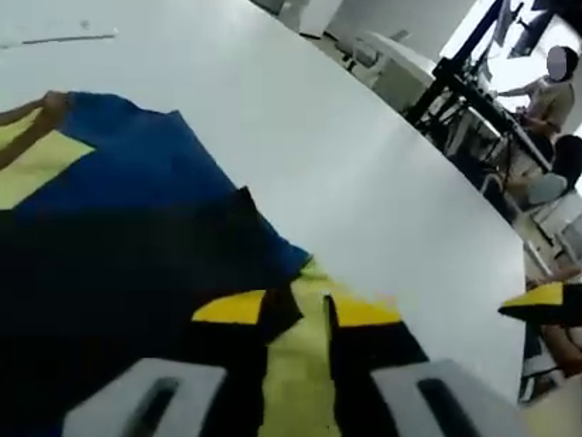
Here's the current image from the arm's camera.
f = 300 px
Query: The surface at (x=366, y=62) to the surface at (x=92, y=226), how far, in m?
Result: 2.906 m.
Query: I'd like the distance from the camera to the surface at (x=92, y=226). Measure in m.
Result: 0.131 m.
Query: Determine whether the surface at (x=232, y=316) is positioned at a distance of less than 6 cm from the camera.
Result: No.
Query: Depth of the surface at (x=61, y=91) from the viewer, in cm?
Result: 17.1 cm.
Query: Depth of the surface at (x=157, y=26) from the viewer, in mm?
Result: 306 mm.
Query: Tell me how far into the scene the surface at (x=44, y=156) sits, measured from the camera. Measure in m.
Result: 0.131 m.
